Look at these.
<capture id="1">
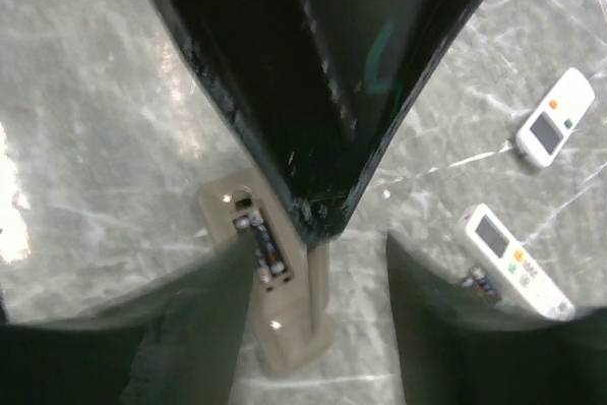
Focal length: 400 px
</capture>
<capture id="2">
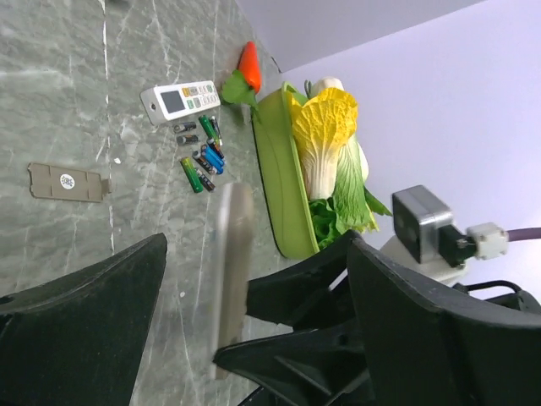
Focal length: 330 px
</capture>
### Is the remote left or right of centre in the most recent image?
left

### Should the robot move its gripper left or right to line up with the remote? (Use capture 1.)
right

